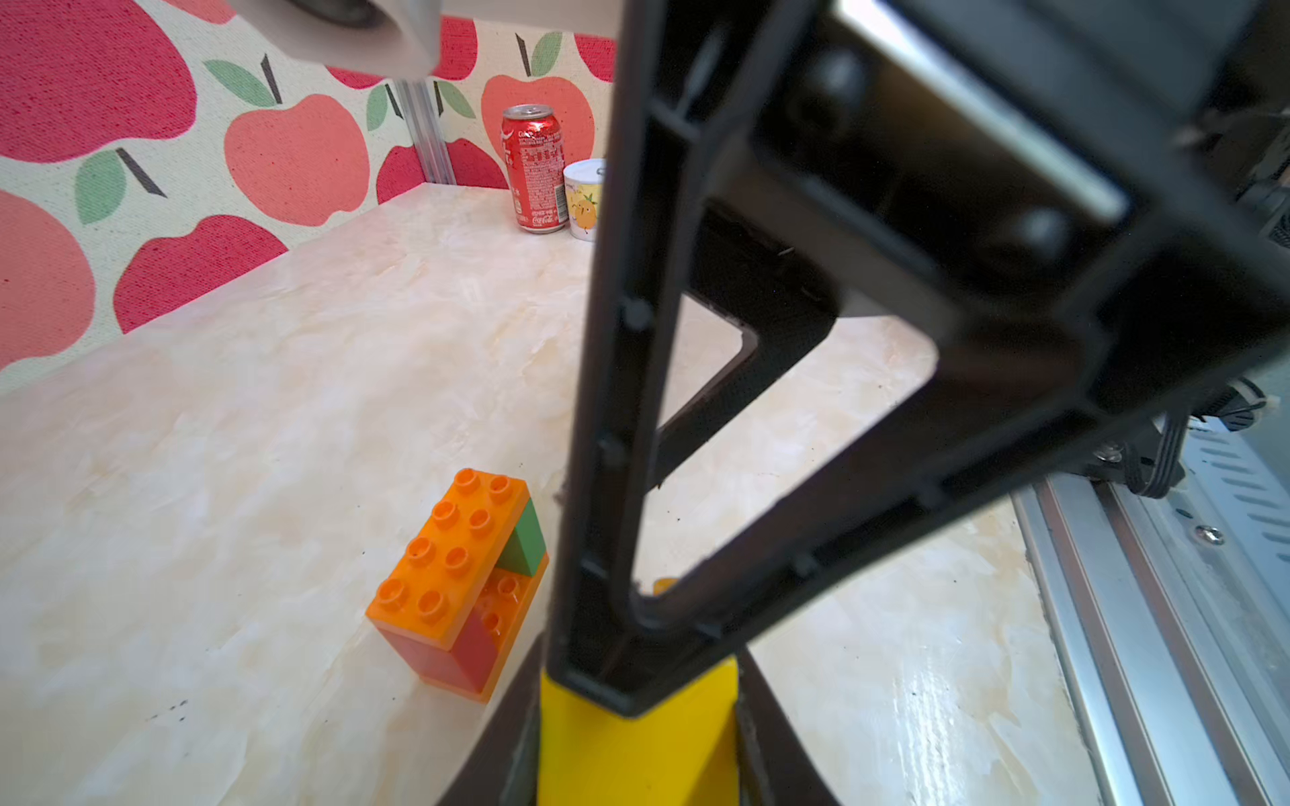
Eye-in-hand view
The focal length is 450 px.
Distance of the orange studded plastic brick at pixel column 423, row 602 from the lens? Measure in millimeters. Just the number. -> 159
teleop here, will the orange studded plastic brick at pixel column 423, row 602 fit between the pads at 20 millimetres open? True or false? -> false
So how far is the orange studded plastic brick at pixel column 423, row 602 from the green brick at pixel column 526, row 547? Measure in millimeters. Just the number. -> 49
